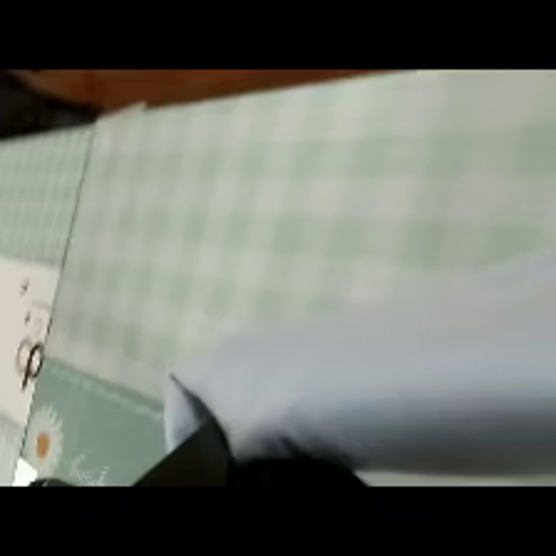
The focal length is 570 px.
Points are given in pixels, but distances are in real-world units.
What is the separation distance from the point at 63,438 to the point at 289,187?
530 mm

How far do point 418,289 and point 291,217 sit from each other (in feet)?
0.559

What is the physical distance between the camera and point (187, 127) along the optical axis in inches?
30.19

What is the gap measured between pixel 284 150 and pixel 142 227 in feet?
0.863

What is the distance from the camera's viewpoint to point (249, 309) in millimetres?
639

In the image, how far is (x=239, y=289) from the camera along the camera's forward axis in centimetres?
65.6

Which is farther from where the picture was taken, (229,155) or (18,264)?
(18,264)

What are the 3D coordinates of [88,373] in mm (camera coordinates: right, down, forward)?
(-229, 97, 852)

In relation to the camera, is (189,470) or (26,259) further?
(26,259)

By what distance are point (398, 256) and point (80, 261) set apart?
1.857 feet

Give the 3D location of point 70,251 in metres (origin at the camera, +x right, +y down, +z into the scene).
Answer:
(-0.282, -0.094, 0.939)

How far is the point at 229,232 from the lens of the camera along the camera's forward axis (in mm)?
681

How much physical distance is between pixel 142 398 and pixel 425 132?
0.472m

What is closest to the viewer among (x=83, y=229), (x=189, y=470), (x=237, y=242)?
(x=189, y=470)

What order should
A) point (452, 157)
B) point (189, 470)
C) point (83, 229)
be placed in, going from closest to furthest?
point (189, 470) → point (452, 157) → point (83, 229)

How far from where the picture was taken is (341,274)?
55.4 centimetres

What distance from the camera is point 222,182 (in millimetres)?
703

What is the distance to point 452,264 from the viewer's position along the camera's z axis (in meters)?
0.478

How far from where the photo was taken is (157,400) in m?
0.732

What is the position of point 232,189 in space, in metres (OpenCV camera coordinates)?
(-0.011, -0.144, 0.688)

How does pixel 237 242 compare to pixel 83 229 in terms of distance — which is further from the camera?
pixel 83 229

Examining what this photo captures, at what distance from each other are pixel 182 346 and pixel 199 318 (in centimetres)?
4.4

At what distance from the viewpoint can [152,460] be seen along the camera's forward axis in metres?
0.722
